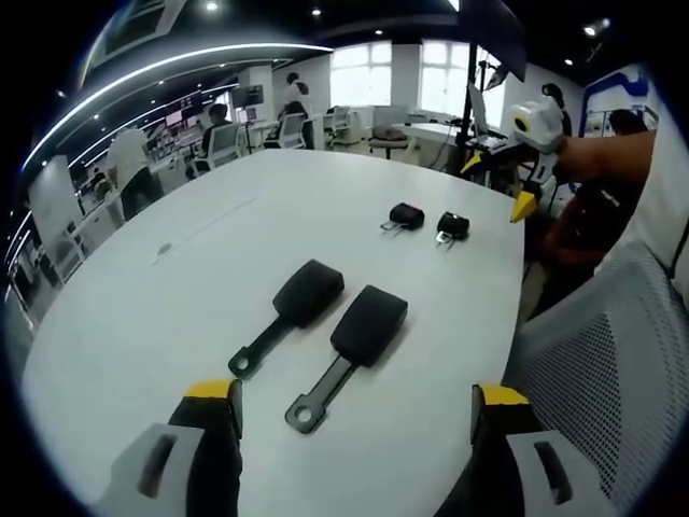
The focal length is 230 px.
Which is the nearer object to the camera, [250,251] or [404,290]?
[404,290]

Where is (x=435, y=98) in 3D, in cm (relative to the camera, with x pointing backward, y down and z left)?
(-322.0, -339.5, -161.3)

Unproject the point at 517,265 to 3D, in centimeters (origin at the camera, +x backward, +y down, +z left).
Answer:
(-30.2, -1.5, -26.9)

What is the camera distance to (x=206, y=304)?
0.780 ft

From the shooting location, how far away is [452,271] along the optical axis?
11.44 inches

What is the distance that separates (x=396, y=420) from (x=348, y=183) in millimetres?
480

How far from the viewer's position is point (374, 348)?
0.19 meters

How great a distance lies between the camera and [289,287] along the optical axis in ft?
0.79

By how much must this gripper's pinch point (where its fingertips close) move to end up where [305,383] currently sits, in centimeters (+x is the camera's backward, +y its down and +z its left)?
(-6.5, 3.7, 4.4)

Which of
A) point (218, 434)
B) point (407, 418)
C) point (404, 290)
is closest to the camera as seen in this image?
point (218, 434)

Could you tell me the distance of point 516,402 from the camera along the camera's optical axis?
0.07 meters

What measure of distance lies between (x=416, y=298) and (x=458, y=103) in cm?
470.0

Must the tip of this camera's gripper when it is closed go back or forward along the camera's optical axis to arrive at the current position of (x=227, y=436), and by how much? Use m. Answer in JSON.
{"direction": "back", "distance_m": 0.053}

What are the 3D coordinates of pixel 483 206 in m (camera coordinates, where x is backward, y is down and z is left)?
(-0.448, -0.158, -0.305)

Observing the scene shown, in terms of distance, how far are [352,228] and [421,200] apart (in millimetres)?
186

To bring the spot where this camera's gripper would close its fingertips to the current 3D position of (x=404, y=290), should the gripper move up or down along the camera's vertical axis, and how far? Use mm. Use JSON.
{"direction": "up", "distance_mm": 40}

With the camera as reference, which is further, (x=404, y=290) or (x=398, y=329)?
(x=404, y=290)

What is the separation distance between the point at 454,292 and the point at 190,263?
384 mm

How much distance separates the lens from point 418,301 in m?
0.25

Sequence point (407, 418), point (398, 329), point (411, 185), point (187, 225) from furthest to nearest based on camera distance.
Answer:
point (411, 185)
point (187, 225)
point (398, 329)
point (407, 418)

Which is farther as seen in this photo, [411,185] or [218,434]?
[411,185]

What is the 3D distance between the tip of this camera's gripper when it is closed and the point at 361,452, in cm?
8.2

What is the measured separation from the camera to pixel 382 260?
30.6 centimetres

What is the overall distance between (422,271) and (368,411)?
7.39 inches

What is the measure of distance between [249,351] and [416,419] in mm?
165

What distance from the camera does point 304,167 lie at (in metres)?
0.61

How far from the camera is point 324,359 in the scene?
0.20 meters
